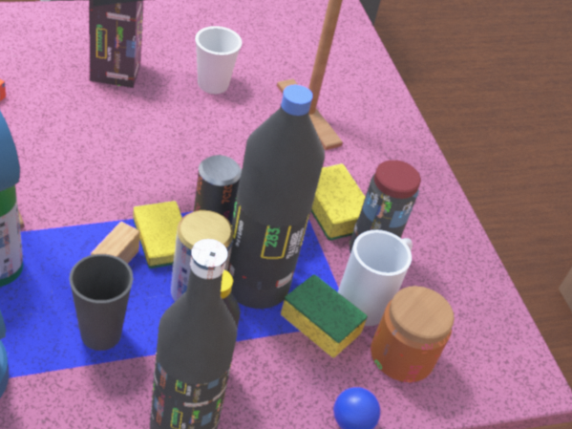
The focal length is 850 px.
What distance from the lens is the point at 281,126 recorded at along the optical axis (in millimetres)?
892

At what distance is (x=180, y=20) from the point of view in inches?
57.83

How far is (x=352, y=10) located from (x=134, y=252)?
715mm

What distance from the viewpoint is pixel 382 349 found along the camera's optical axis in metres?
1.016

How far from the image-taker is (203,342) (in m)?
0.779

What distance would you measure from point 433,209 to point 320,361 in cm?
32.9

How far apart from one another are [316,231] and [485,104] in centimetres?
176.6

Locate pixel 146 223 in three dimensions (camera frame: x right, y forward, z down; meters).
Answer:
(-0.182, 1.108, 0.011)

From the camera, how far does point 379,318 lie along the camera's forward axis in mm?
1080

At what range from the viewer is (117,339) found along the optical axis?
996 millimetres

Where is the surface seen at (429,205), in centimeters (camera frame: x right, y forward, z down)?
(20.7, 125.3, -1.2)

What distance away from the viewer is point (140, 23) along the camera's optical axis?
129.2cm

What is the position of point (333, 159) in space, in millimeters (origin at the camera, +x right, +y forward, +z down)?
(71, 1289, -83)

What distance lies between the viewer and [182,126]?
1285mm

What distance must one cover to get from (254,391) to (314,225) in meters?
0.283

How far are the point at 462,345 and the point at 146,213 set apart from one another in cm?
44.0

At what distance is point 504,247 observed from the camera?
7.776 feet
